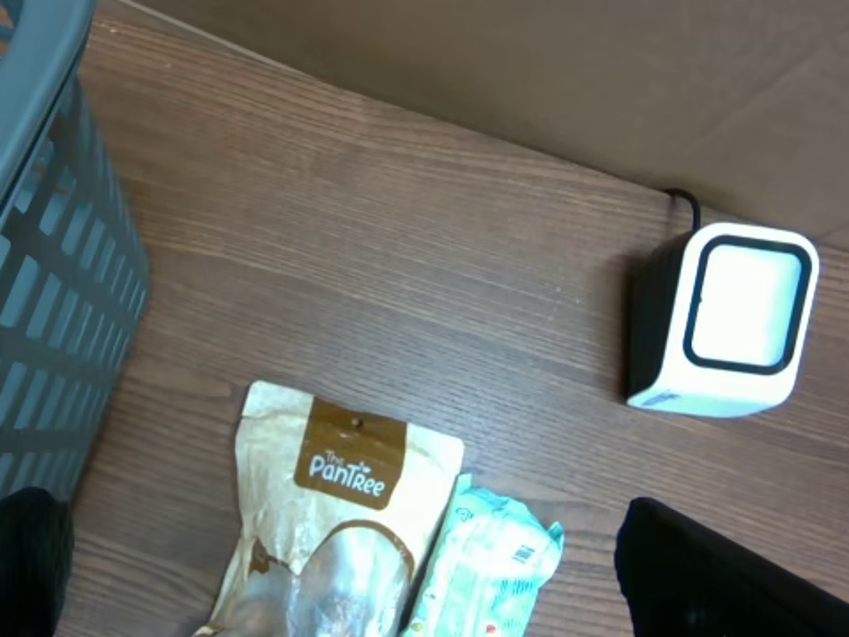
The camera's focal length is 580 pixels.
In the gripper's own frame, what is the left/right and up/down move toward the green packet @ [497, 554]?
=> right by 0.103 m and down by 0.230 m
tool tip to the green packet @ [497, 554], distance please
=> 0.320 m
